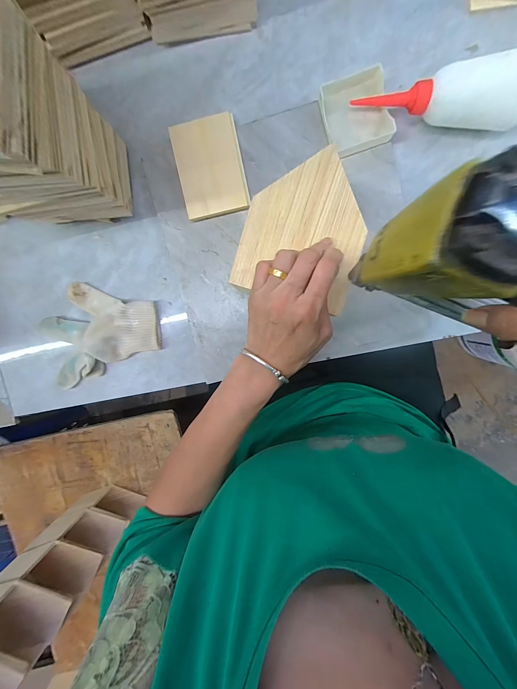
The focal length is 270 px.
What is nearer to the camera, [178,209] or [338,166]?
[338,166]

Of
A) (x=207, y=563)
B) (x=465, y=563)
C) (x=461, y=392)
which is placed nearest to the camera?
(x=465, y=563)

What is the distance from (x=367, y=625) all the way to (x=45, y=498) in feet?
2.815

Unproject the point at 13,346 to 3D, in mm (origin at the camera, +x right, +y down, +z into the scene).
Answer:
(-363, 3, 398)

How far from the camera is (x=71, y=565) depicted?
525 mm

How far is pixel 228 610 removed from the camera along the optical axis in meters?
0.166

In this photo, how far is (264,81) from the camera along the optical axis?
13.06 inches

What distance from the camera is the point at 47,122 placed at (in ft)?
0.651

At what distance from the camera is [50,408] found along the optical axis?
0.397 m

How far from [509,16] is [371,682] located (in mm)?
617

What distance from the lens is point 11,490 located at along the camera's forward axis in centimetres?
68.1

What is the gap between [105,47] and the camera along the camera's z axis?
1.091 feet

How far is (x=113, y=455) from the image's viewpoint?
0.660 m

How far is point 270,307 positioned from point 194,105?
0.303 metres

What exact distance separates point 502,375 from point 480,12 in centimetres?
110.6

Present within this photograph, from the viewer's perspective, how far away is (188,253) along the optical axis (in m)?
0.350

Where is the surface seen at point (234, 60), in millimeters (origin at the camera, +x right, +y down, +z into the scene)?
(-29, -349, 331)

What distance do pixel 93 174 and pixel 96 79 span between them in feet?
0.671

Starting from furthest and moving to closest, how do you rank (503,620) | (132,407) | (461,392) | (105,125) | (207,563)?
(132,407)
(461,392)
(105,125)
(207,563)
(503,620)

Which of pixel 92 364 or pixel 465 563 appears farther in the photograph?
pixel 92 364

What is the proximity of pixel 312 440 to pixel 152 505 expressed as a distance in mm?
171

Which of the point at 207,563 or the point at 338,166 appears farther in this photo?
the point at 338,166

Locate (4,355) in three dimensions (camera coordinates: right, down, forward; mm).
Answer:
(-366, 16, 387)
